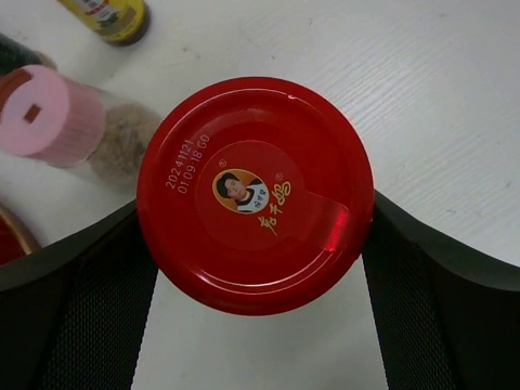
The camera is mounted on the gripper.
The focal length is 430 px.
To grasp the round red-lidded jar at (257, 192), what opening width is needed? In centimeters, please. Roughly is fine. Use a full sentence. The width across the round red-lidded jar at (257, 192) works out to 6 cm.
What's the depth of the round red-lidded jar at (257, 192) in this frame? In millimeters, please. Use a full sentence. From where the picture was taken, the round red-lidded jar at (257, 192) is about 117 mm away.
